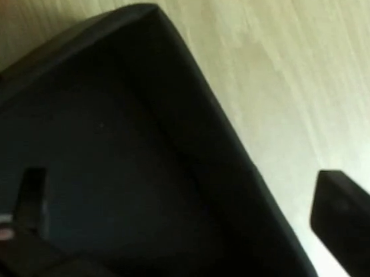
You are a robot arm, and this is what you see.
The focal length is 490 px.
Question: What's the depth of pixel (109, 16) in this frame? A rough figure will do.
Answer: 17 centimetres

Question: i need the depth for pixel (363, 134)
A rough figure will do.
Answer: 32 centimetres

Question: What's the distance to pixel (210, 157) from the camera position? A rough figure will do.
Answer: 23 centimetres

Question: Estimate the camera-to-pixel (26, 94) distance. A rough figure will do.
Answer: 22 centimetres

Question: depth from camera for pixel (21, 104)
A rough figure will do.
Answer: 22 centimetres

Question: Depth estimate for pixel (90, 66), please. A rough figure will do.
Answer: 23 centimetres

